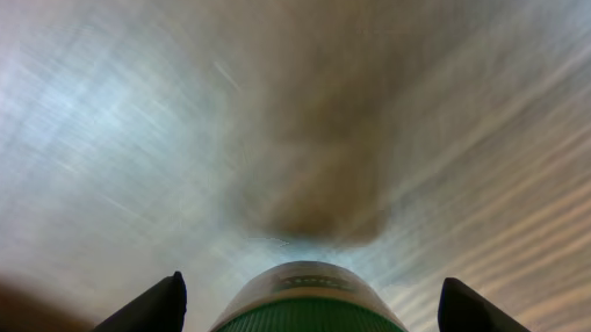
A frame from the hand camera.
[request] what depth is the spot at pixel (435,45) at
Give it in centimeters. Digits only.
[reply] 11.0
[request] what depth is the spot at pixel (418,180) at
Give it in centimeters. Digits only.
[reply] 13.7
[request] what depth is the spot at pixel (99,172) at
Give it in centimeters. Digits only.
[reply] 14.1
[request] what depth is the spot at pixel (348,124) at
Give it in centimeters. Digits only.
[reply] 12.6
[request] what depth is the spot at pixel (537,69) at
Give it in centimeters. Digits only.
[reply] 11.2
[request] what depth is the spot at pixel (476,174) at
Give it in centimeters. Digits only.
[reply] 13.5
